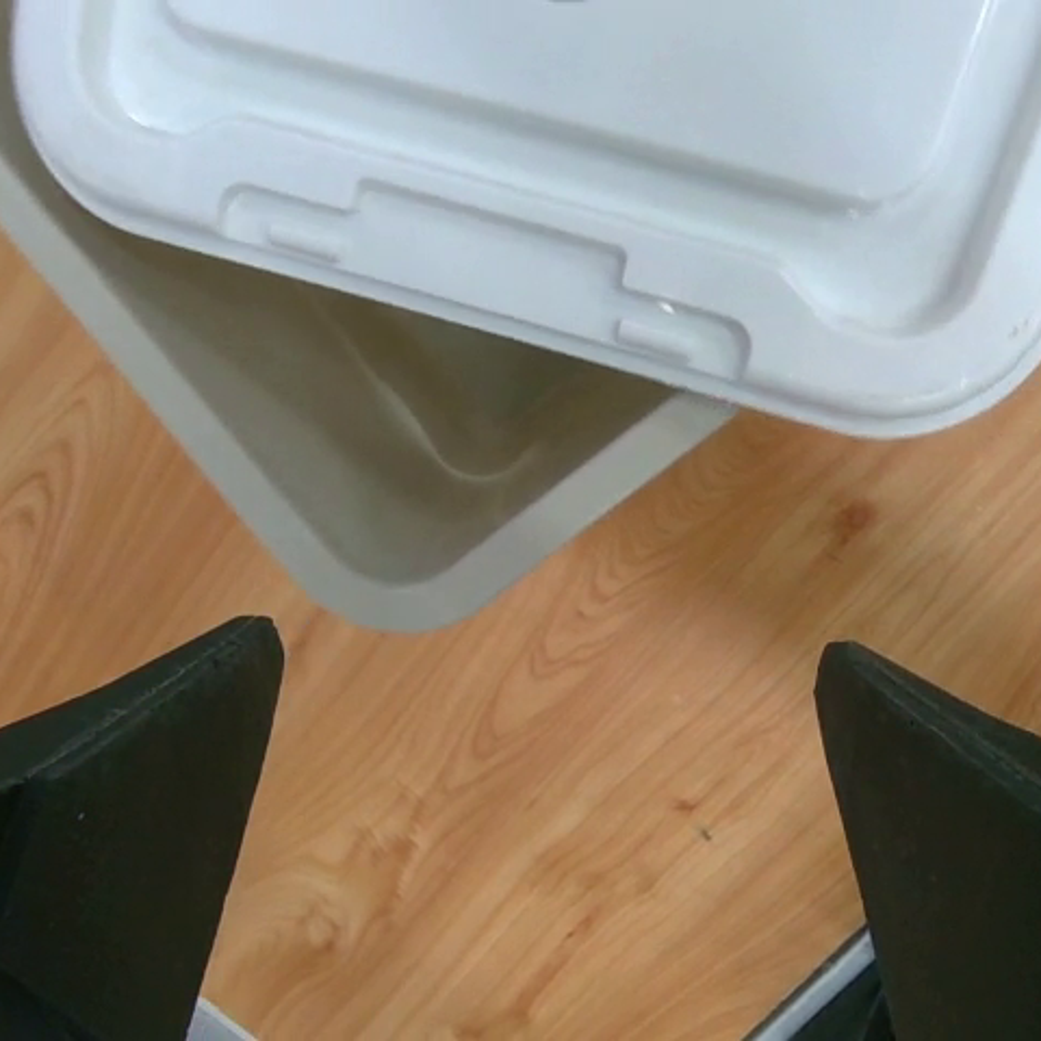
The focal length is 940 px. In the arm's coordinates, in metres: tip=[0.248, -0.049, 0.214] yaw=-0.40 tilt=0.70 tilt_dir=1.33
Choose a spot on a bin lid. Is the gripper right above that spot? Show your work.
Bin lid: at (764, 200)
Spot straight below the gripper: (622, 482)
Offset right in the image ≈ 0.033 m
Offset up in the image ≈ 0.075 m
Image right, in the arm's axes = (cos(yaw), sin(yaw)) = (cos(-0.40), sin(-0.40)) = (0.921, -0.389)
Image up, in the arm's axes = (-sin(yaw), cos(yaw)) = (0.389, 0.921)
Move = offset right · image right + offset up · image up = 0.033 · (0.921, -0.389) + 0.075 · (0.389, 0.921) = (0.060, 0.056) m
New position = tip + move = (0.248, -0.049) + (0.060, 0.056) = (0.308, 0.007) m
Length of the move = √(0.060² + 0.056²) = 0.082 m
Lined up (within 0.02 m)? 0.082 ≥ 0.02, so no
